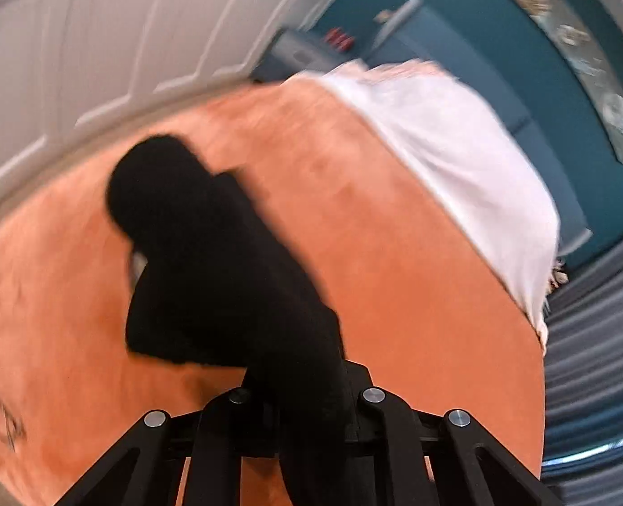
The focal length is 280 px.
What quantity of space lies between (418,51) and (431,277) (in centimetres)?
141.1

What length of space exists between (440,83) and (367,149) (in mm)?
716

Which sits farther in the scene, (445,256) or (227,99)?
(445,256)

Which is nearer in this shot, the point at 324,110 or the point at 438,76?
the point at 324,110

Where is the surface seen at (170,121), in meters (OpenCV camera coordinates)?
(-0.288, -0.276, 0.477)

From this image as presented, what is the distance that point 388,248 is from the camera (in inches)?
24.42

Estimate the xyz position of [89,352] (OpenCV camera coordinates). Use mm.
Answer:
(-243, 103, 217)

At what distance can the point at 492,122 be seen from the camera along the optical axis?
39.19 inches

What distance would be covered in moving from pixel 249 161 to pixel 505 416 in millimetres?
1036

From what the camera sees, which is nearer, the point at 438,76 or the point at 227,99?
the point at 227,99

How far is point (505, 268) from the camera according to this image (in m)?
0.989

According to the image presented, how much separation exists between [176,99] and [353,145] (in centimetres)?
96.8

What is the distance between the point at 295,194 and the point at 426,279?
15.21 inches

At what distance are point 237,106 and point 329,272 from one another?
1.428 feet

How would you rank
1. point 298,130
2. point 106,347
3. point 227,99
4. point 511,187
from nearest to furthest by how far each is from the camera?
point 106,347 → point 227,99 → point 298,130 → point 511,187

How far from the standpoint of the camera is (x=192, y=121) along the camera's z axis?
47.1 cm

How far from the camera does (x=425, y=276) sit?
662 mm

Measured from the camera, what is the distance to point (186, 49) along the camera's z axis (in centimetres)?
87.5

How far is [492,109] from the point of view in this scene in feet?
4.152

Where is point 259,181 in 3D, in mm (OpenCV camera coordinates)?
(-93, -130, 489)

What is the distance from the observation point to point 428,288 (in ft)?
2.105

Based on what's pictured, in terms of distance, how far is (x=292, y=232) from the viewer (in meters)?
0.475

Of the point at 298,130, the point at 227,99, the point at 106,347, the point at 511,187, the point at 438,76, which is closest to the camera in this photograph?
the point at 106,347
